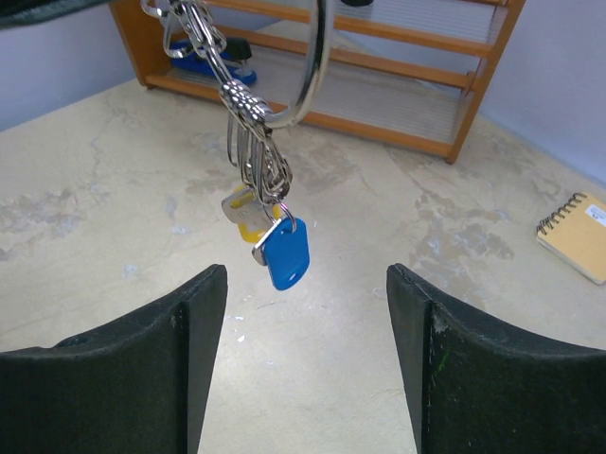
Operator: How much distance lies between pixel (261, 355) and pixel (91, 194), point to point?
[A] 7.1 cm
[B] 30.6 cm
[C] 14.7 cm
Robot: B
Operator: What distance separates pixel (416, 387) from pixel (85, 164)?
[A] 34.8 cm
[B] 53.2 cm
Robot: B
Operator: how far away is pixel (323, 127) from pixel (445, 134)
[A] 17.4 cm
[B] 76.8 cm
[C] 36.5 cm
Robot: A
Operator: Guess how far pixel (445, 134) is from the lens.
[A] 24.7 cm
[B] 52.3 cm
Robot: B
